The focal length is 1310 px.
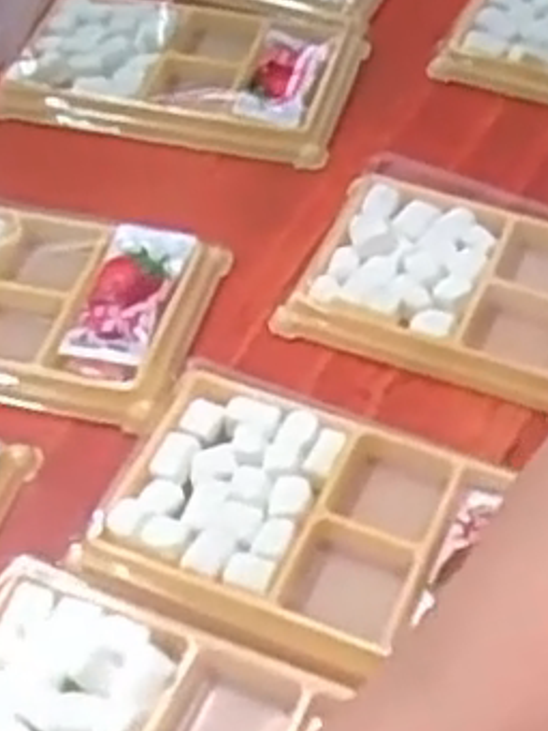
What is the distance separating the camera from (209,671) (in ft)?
1.22

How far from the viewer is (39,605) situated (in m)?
0.38

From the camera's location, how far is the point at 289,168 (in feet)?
1.63

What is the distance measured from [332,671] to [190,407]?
9.8 cm

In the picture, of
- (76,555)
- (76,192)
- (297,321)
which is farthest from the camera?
(76,192)

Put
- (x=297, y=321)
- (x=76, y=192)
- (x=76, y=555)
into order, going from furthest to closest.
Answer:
(x=76, y=192) > (x=297, y=321) > (x=76, y=555)

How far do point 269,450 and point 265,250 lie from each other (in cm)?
9.2

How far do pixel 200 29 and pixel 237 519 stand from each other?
0.798ft

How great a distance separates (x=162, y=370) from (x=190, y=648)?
0.10 m

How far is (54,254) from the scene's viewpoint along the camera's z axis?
0.48 metres

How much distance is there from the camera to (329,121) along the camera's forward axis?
506mm

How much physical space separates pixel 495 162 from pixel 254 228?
0.10 m

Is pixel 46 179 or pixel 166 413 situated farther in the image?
pixel 46 179

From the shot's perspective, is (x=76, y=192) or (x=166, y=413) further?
(x=76, y=192)

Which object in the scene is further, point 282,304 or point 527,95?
point 527,95

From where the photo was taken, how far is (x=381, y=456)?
0.41 meters

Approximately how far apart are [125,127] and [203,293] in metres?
0.10

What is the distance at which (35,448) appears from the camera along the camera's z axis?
42.4 cm

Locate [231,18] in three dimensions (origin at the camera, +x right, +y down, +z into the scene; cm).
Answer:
(-1.9, -14.8, 55.2)

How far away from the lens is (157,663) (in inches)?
14.32

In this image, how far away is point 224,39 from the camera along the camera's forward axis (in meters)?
0.54

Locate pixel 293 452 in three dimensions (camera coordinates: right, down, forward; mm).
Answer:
(6, 26, 402)

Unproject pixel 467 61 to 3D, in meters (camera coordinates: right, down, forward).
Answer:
(0.079, -0.126, 0.527)
